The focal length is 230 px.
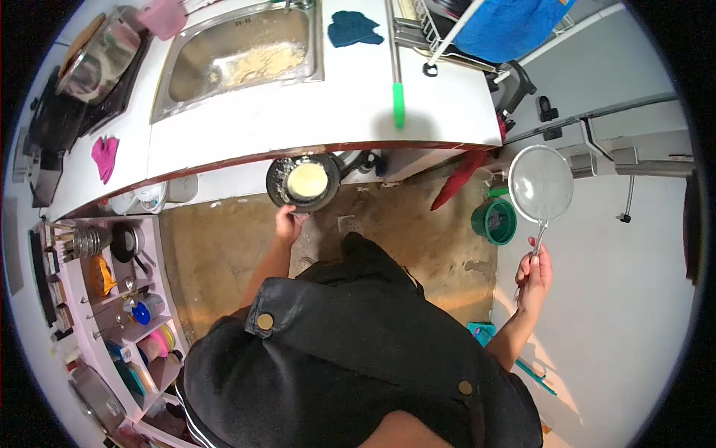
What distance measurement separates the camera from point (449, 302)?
1.360 m

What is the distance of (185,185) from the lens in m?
0.977

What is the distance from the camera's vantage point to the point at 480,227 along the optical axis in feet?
4.396

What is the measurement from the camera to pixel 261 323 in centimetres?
19.0

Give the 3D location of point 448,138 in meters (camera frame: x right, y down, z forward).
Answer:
(0.206, -0.185, 0.427)

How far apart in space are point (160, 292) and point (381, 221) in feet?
5.168

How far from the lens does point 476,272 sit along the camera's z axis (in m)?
1.337

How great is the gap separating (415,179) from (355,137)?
94.4 centimetres

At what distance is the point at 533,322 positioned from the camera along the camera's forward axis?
0.270 meters

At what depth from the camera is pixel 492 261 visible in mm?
1368

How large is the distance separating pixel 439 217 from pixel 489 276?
0.575 m

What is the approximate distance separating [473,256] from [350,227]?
829 mm

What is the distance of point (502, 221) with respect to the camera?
111.3 centimetres

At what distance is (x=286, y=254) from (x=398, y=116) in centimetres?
39.0

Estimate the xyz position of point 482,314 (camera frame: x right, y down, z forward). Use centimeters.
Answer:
(95.3, 64.2, 136.9)

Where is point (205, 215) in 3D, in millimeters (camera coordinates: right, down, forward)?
(-900, -63, 1198)

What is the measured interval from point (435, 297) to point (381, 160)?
3.146 ft

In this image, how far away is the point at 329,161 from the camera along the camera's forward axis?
0.589 m
